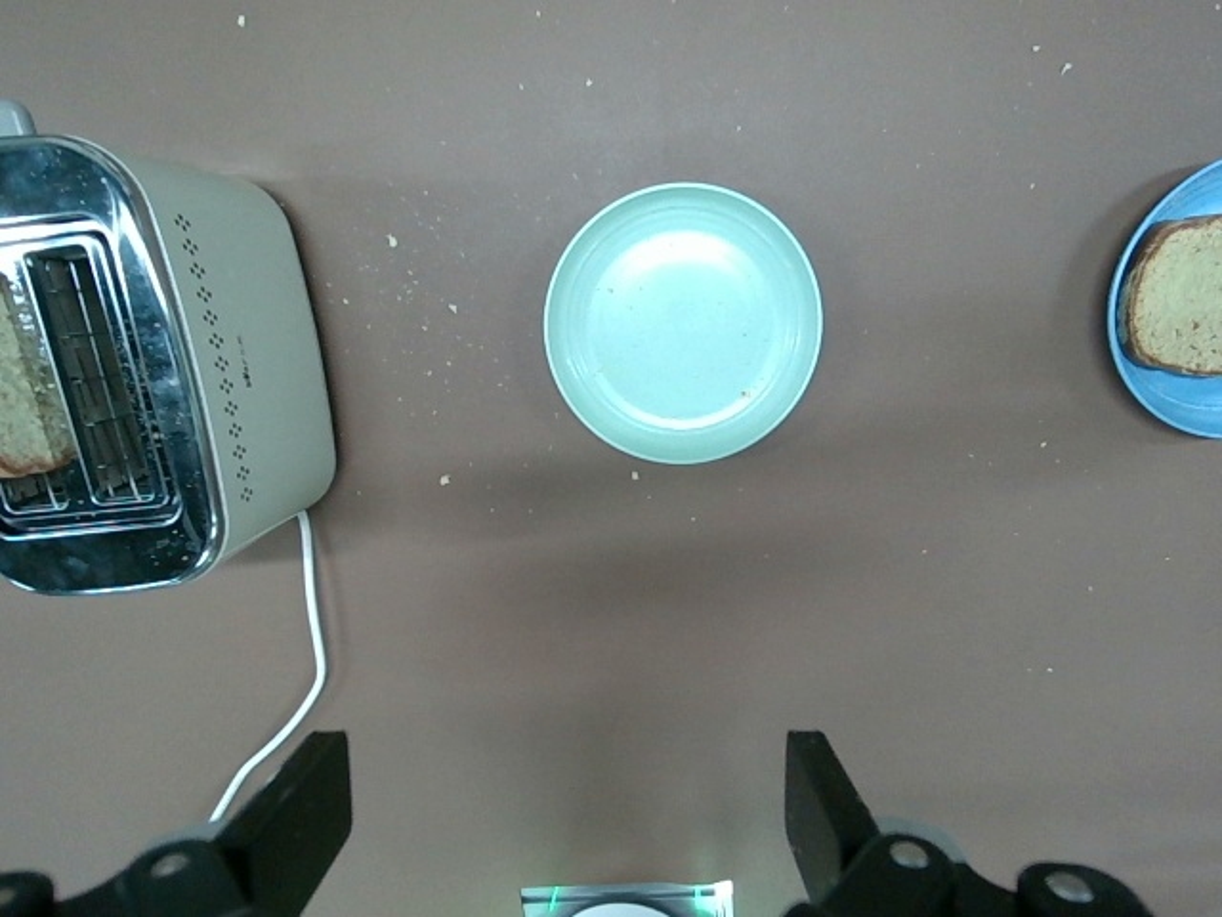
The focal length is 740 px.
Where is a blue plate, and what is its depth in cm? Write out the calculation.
Location: (684, 310)
Endpoints: (683, 184), (683, 463)
Span in the image = 463 - 184 = 279 px
Physical span ~ 19.9 cm
Depth = focal length * physical span / span in the image = 740 * 19.9 / 279 = 52.8 cm
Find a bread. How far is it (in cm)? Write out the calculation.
Location: (1173, 287)
Endpoints: (1171, 222), (1171, 369)
Span in the image = 369 - 222 = 147 px
Physical span ~ 10.0 cm
Depth = focal length * physical span / span in the image = 740 * 10.0 / 147 = 50.3 cm
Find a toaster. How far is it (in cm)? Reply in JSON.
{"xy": [155, 285], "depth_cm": 38.4}
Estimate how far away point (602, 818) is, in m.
0.660
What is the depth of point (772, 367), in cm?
54.7
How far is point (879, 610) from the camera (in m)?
0.600
